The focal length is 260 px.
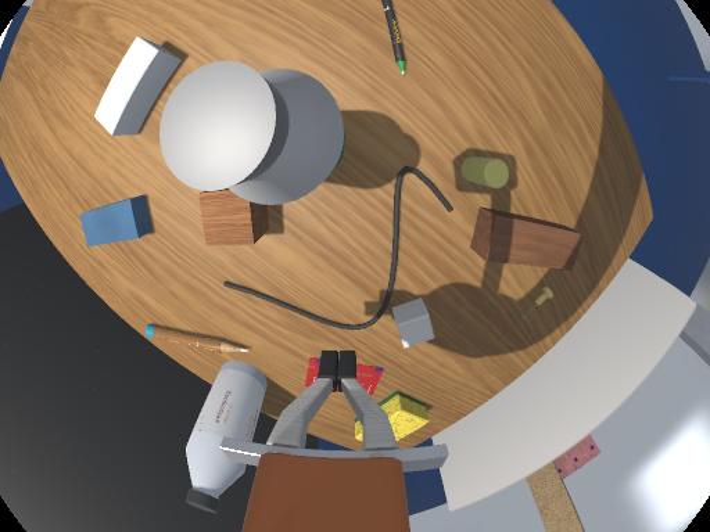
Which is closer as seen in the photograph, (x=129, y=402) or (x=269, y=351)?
(x=269, y=351)

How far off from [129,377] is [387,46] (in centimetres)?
68.9

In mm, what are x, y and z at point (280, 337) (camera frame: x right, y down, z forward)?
(-79, 76, 264)

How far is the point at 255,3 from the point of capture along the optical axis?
13.1 cm

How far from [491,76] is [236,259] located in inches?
11.15

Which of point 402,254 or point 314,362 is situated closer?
point 402,254

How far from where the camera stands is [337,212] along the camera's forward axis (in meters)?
0.213

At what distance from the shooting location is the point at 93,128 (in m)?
0.156

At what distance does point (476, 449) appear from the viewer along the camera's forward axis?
17.22 inches

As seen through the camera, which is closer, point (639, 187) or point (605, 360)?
point (639, 187)

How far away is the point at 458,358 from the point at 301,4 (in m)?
0.395

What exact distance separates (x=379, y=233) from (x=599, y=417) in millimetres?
512

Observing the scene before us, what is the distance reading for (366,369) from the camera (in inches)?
11.24

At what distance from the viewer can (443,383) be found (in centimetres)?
30.5

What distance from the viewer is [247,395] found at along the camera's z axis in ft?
0.804

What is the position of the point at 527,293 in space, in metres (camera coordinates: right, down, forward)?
(0.195, 0.031, 0.253)

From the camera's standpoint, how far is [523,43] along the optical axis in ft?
0.476
